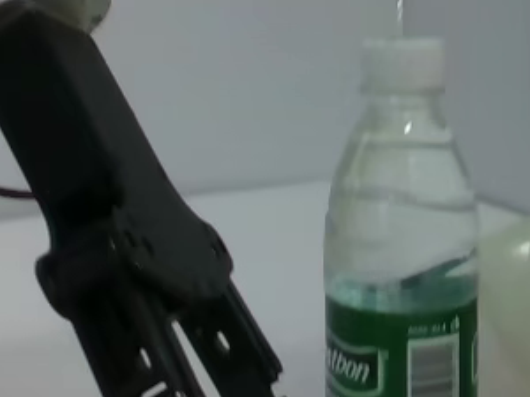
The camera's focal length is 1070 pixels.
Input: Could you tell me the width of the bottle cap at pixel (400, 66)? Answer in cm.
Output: About 2.0 cm.
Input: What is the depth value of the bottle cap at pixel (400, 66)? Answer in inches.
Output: Roughly 15.4 in.
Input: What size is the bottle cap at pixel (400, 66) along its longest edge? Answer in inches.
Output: 1.2 in end to end.
